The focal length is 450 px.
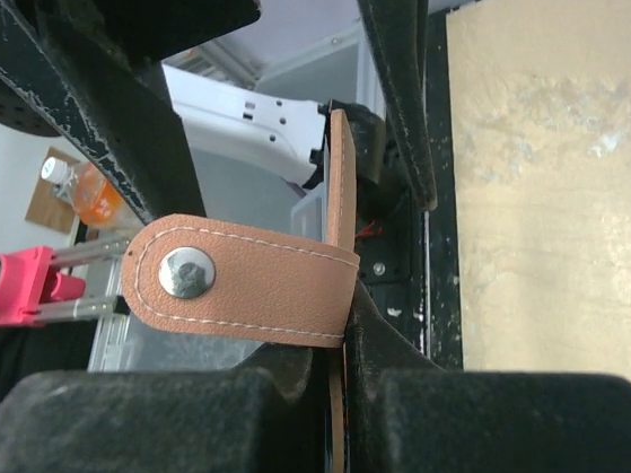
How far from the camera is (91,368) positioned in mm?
751

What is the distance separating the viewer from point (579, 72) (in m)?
0.433

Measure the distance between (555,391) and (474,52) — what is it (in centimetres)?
56.3

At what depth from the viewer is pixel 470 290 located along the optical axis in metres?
0.430

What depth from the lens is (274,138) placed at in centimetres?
37.9

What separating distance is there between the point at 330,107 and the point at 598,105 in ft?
0.861

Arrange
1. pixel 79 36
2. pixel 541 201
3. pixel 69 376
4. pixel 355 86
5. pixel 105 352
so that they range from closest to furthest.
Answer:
pixel 69 376 → pixel 79 36 → pixel 541 201 → pixel 355 86 → pixel 105 352

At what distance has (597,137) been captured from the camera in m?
0.403

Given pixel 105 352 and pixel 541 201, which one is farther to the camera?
pixel 105 352

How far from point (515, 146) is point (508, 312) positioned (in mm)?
174

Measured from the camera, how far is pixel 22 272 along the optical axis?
889 millimetres

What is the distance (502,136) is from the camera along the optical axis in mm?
462

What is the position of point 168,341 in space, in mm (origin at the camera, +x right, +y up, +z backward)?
(-215, -155, -661)

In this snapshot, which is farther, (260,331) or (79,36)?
(79,36)

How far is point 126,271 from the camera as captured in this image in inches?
3.21

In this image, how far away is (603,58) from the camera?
0.424 m

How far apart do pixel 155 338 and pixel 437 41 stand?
58.0 centimetres

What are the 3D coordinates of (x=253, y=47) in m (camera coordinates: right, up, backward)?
(-0.098, 0.300, -0.710)

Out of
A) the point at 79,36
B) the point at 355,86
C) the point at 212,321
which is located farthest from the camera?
the point at 355,86

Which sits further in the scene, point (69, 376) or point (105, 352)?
point (105, 352)

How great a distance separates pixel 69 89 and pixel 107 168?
0.066 feet

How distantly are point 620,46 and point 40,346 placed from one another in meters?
1.096

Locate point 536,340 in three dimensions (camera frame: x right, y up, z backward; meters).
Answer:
(0.197, -0.093, -0.381)
